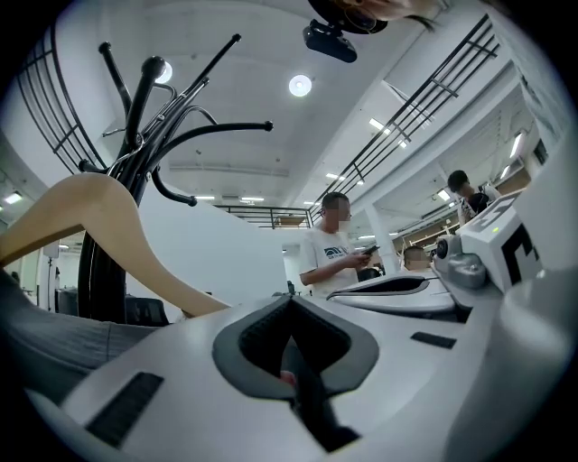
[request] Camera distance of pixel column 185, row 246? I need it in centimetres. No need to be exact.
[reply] 189 centimetres.
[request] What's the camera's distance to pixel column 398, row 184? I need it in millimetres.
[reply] 2308 millimetres.
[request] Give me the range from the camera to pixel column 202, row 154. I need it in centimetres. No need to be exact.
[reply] 417 centimetres.
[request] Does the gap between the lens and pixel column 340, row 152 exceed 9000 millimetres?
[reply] No.
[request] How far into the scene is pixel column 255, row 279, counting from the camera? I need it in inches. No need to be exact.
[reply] 84 inches.
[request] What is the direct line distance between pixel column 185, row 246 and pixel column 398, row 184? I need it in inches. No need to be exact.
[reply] 164 inches.
